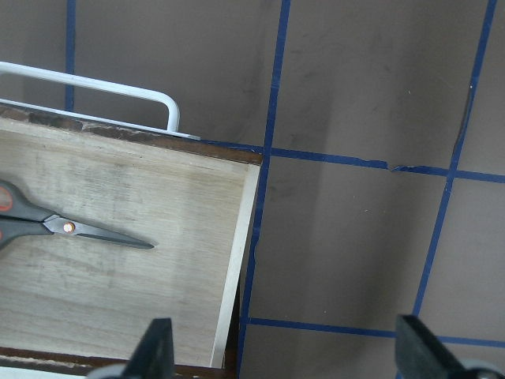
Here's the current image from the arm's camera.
The handle at (14, 205): how far in front of the fingers, along the direction the hand points? Roughly 17.9 centimeters.
